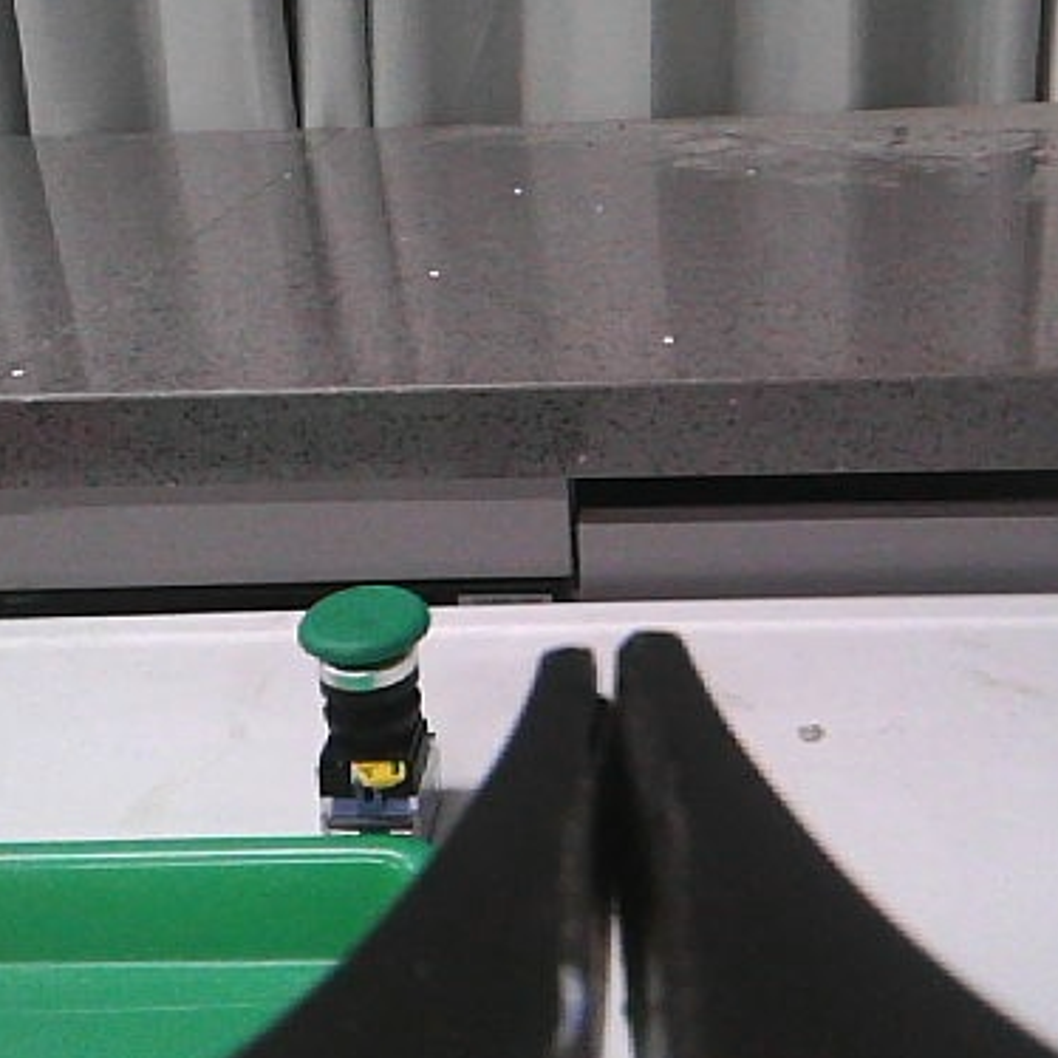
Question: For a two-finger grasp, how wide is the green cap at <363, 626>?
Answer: around 3.8 centimeters

